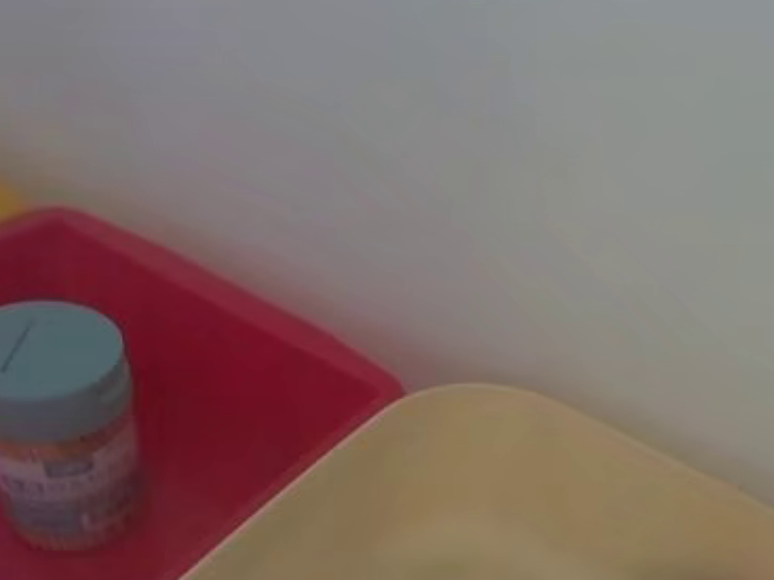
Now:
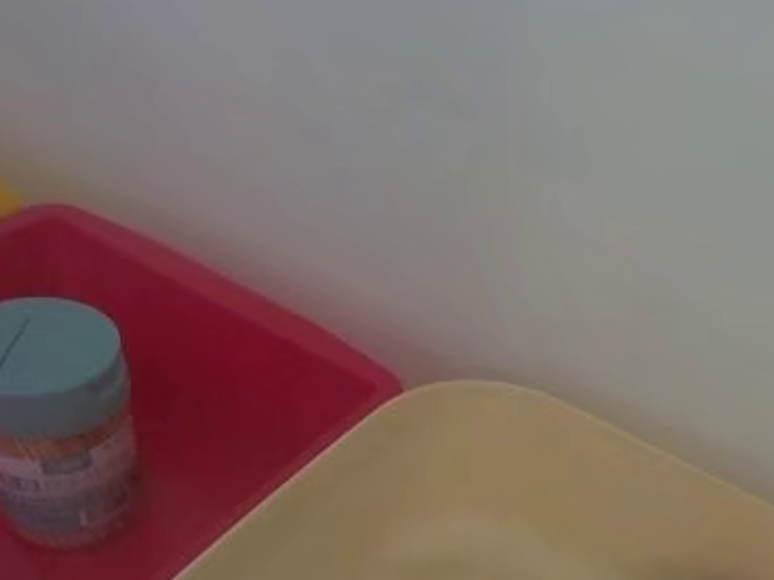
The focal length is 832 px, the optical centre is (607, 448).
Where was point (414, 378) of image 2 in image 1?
[415, 382]
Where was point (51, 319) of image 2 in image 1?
[54, 323]
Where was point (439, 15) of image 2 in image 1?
[440, 22]
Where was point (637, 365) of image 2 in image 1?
[636, 369]
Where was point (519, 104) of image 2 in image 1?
[519, 109]
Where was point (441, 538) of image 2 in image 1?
[441, 541]
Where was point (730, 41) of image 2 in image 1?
[728, 48]
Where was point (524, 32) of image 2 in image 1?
[523, 39]
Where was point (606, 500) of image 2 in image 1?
[605, 503]
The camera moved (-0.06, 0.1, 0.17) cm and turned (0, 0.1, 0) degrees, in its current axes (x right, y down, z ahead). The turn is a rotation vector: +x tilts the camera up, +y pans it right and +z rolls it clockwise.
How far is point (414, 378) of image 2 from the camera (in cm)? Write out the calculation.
In image 1: (415, 382)
Lens distortion: small
Without the rotation = (415, 382) rotated by (0, -0.1, 0) degrees = (413, 382)
Disparity in y = 382 - 378 = 4 px, too small to triangulate
Depth: about 36.3 cm
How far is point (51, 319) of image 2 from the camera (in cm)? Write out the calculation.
In image 1: (54, 323)
Lens distortion: small
Without the rotation = (54, 323) rotated by (0, -0.1, 0) degrees = (52, 323)
Disparity in y = 323 - 319 = 4 px, too small to triangulate
Depth: about 26.5 cm
